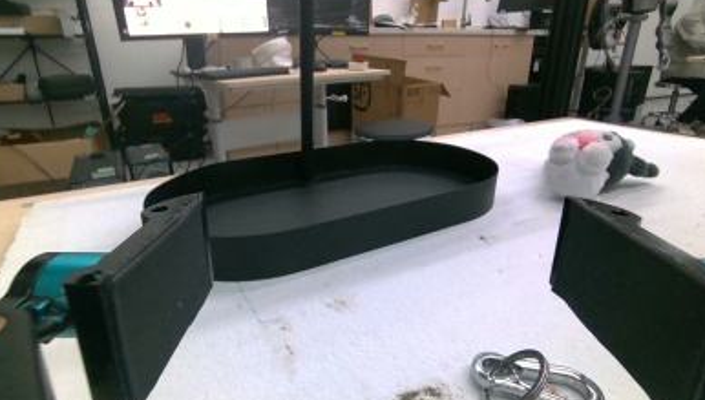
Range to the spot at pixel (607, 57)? Roughly 3.425 m
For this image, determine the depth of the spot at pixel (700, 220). Roughly 0.320 m
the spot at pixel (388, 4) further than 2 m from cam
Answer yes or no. Yes
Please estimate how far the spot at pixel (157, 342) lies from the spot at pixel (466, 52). Roughly 3.454 m
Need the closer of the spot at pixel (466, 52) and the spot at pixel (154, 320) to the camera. The spot at pixel (154, 320)
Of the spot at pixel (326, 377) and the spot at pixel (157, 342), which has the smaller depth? The spot at pixel (157, 342)
